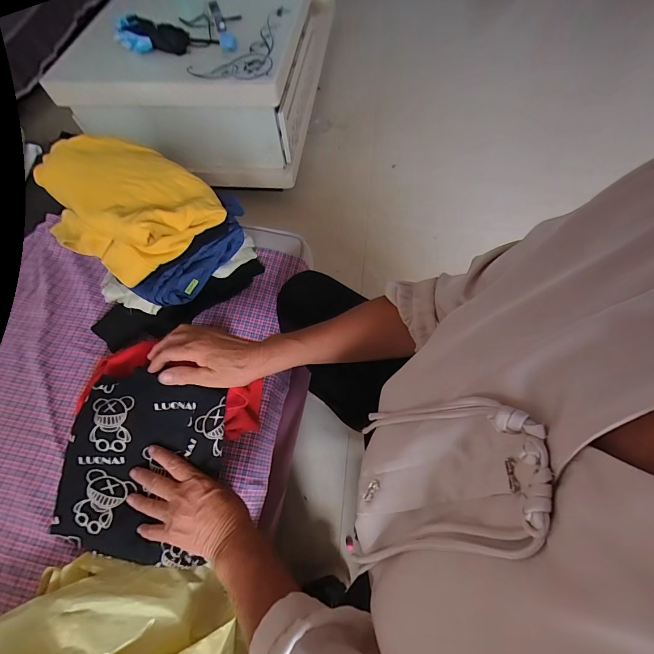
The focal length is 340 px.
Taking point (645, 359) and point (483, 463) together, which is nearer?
point (645, 359)

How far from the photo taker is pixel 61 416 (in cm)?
51.1

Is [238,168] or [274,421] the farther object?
[238,168]

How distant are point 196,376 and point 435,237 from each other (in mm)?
1033

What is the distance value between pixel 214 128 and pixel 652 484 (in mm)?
1248

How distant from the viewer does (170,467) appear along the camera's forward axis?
0.42m

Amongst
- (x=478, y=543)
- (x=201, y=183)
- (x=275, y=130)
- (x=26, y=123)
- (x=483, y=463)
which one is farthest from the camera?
(x=26, y=123)

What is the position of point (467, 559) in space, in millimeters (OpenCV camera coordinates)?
(75, 124, 181)

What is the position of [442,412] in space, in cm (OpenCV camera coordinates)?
(7.9, 5.8, 23.1)

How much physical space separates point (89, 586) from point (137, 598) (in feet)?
0.20

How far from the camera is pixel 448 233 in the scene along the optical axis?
1.22 m

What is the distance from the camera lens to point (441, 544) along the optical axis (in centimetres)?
20.2

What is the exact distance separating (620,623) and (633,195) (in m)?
0.21

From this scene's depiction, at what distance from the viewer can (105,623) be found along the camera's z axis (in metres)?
0.38

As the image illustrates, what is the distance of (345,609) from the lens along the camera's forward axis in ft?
1.00

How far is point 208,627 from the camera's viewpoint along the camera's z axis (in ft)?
1.31

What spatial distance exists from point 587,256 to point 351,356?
267 millimetres

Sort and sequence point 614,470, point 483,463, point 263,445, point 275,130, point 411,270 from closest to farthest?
1. point 614,470
2. point 483,463
3. point 263,445
4. point 275,130
5. point 411,270

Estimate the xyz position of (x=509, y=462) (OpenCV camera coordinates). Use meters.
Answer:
(0.101, 0.075, 0.188)

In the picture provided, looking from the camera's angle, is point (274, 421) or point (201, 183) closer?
point (201, 183)

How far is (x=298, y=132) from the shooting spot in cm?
123.7

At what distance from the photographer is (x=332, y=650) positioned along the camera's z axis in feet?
0.89

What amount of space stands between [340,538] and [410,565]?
2.175ft
